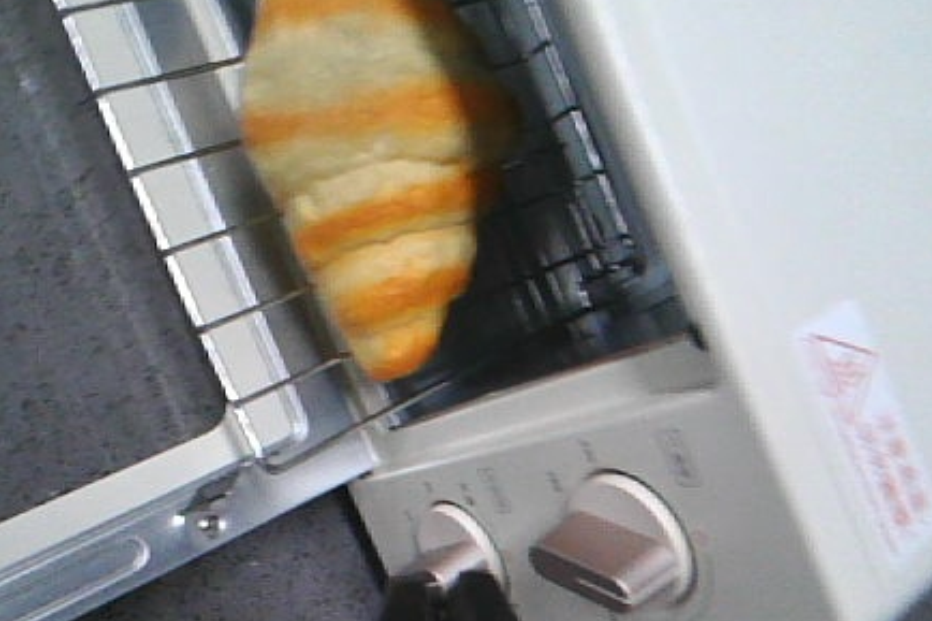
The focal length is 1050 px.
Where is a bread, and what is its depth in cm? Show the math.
Location: (379, 119)
Edges: (261, 171), (480, 57)
Size in pixels = √((480 - 261)² + (171 - 57)²) = 247 px
Actual size ≈ 6.6 cm
Distance from the camera = focal length × actual size / size in pixels = 1050 × 6.6 / 247 = 28.1 cm
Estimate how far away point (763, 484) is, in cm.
21.2
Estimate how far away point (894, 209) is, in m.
0.24
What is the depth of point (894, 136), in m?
0.25
